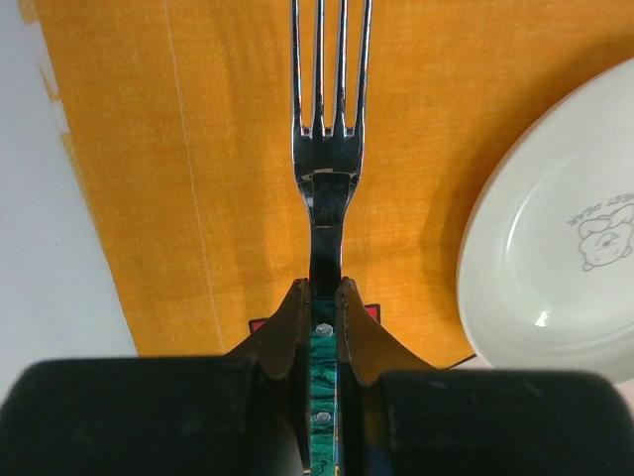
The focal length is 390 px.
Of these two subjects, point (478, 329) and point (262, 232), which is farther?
point (478, 329)

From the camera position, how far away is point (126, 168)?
0.567 ft

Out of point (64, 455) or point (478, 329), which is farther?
point (478, 329)

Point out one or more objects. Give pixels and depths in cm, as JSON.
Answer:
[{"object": "plate", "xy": [555, 268], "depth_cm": 22.3}]

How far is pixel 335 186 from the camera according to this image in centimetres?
12.8

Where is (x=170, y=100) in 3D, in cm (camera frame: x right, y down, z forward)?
(-6.4, -5.9, 16.4)

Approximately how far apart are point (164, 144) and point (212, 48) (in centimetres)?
4.6

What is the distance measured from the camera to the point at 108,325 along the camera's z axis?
206 millimetres

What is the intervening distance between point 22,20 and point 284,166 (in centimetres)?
11.4

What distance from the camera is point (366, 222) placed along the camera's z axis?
0.199m

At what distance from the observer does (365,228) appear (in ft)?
0.657

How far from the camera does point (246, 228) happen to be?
192 mm

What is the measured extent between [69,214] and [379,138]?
150mm

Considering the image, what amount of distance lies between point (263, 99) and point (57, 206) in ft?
0.352

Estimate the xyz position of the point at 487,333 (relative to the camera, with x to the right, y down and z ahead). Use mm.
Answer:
(95, 54, 221)

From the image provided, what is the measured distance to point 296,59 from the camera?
12.3cm

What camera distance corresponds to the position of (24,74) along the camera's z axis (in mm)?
154

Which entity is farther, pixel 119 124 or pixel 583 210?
pixel 583 210
